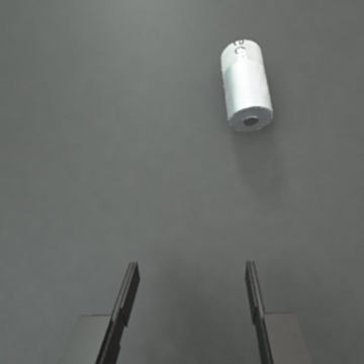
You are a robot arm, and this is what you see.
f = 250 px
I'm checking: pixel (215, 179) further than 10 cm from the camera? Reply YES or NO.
YES
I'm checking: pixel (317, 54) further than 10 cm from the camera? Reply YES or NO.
YES
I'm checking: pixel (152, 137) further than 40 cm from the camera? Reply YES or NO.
NO
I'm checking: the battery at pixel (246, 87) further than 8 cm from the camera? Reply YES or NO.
YES
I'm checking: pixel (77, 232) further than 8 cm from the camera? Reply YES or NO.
YES
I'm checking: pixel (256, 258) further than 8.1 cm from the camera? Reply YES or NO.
YES
